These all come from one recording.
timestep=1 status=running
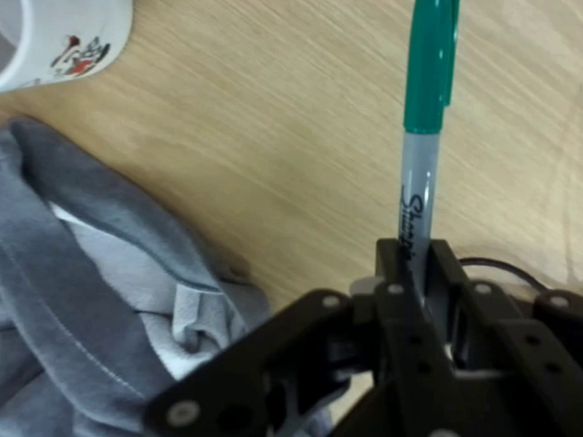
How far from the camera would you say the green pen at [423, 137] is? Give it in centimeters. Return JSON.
{"answer_cm": 14.5}
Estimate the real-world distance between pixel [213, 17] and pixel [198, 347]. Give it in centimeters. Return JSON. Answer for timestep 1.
{"answer_cm": 24.0}
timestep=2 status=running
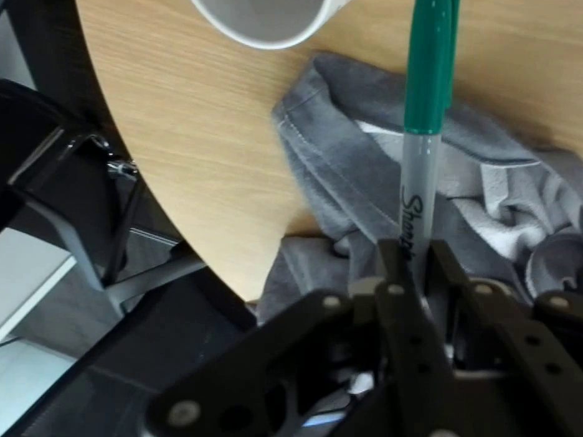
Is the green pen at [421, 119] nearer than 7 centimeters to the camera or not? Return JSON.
{"answer": false}
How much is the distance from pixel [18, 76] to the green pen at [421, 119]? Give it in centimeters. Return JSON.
{"answer_cm": 168.3}
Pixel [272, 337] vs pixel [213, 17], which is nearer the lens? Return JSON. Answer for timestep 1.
{"answer": "pixel [272, 337]"}
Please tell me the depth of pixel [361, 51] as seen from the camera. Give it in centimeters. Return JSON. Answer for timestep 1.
{"answer_cm": 29.4}
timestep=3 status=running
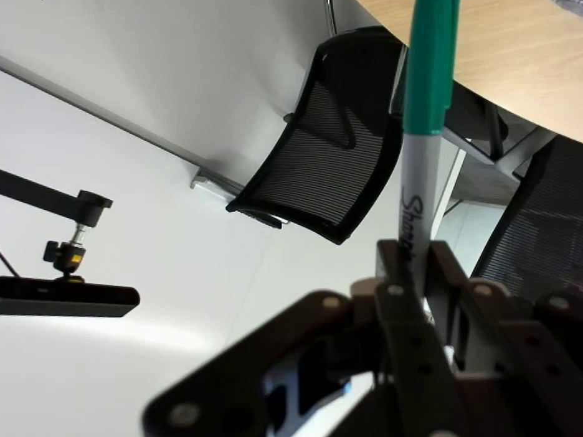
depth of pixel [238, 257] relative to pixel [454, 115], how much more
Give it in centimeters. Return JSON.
{"answer_cm": 37.9}
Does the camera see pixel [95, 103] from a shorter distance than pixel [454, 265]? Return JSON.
{"answer": false}
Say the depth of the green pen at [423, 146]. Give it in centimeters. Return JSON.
{"answer_cm": 15.0}
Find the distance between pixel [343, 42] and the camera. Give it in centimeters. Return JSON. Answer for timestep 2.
{"answer_cm": 34.5}
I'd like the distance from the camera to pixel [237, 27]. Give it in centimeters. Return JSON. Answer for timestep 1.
{"answer_cm": 29.4}
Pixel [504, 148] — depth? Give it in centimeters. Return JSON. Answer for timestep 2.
{"answer_cm": 30.8}
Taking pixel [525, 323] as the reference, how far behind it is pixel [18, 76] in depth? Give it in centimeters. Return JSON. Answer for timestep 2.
{"answer_cm": 140.7}
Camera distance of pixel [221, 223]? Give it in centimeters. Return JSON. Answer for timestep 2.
{"answer_cm": 56.1}
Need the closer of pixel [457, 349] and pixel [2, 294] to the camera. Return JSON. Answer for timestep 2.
{"answer": "pixel [457, 349]"}
